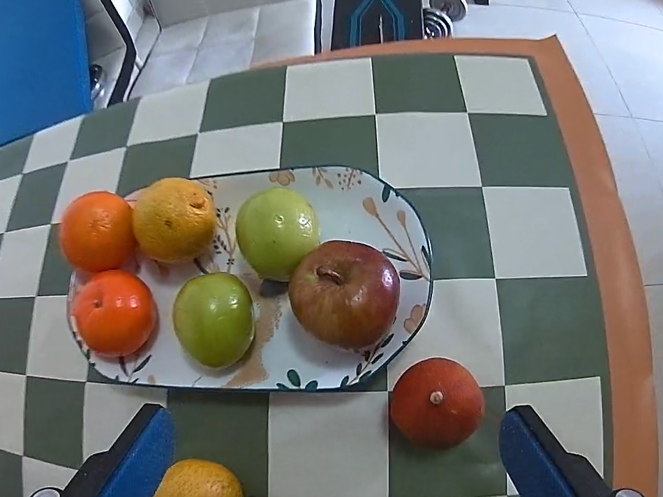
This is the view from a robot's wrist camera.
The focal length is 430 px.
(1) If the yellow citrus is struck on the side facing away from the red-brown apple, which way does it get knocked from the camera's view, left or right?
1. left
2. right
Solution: 2.
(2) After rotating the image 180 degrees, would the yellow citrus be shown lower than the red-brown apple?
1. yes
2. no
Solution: 1.
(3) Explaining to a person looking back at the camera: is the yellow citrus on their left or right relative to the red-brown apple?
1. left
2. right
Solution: 2.
